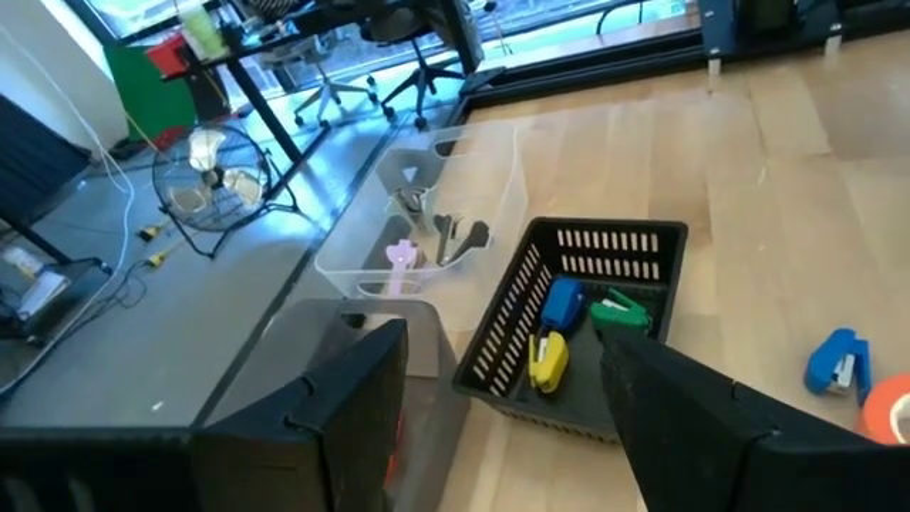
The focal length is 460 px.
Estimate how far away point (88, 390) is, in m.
1.995
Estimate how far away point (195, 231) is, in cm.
267.3
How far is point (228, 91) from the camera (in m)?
3.479
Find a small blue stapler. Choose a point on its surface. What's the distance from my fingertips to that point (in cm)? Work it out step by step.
Where the fingertips would meet: pixel (502, 341), depth ≈ 11.0 cm
Small blue stapler: pixel (839, 360), depth ≈ 25.1 cm
Ahead = object depth - fingertip depth = 25.1 - 11.0 = 14.1 cm
Right of the fingertips ≈ 20.0 cm
Down from the fingertips ≈ 3.6 cm
Total distance = √(ahead² + right² + down²) = √(14.1² + 20.0² + 3.6²) = 24.7 cm
